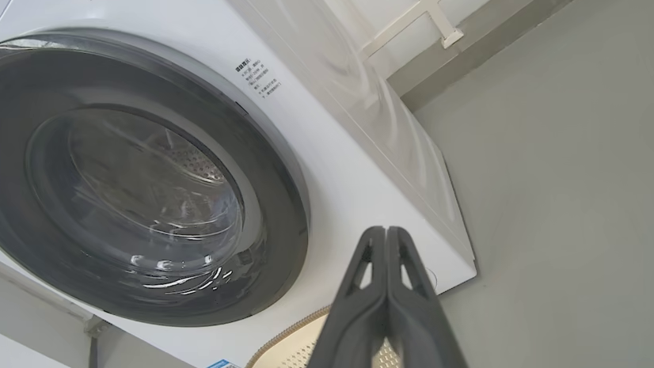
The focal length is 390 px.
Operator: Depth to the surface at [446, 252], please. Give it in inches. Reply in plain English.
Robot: From where the picture was taken, the surface at [446, 252] is about 21.3 inches away.
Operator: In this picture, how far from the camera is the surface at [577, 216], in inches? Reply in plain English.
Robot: The surface at [577, 216] has a depth from the camera of 20.8 inches.
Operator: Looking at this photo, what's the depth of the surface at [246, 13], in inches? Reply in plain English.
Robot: The depth of the surface at [246, 13] is 15.8 inches.
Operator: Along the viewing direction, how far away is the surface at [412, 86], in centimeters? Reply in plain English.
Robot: From the lens, the surface at [412, 86] is about 104.9 centimeters away.
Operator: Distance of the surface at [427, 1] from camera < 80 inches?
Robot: yes
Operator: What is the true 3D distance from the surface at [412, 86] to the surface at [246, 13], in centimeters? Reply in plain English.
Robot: Taking depth into account, the surface at [412, 86] and the surface at [246, 13] are 72.7 centimeters apart.
